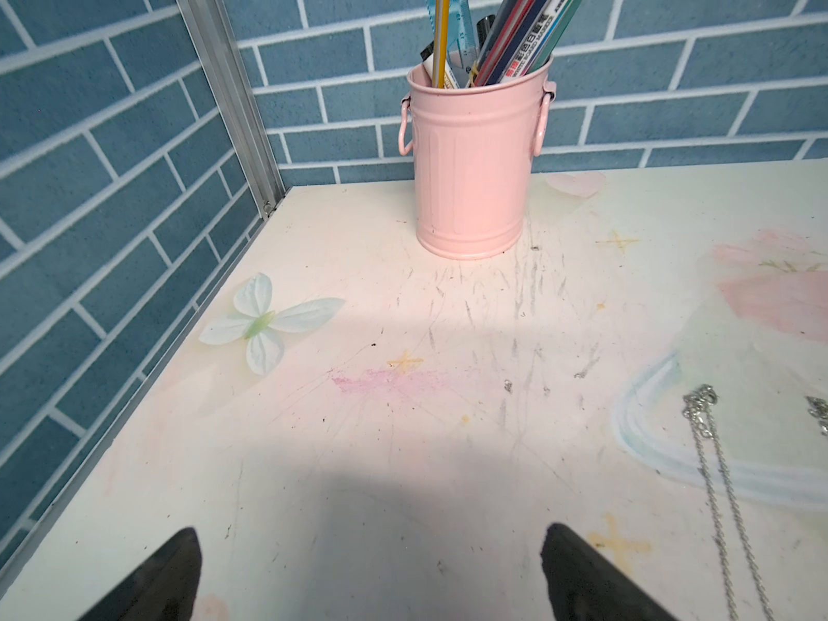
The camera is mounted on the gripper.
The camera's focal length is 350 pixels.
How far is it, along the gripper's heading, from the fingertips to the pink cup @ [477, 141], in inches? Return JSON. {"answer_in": 8}
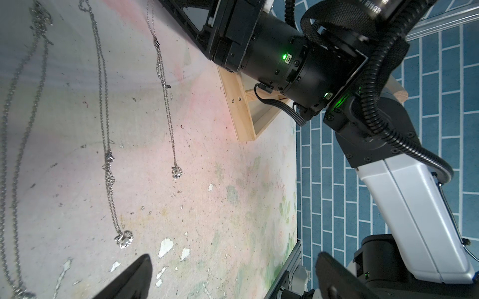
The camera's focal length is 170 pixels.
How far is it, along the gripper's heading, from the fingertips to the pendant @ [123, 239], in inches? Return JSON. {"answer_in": 2}
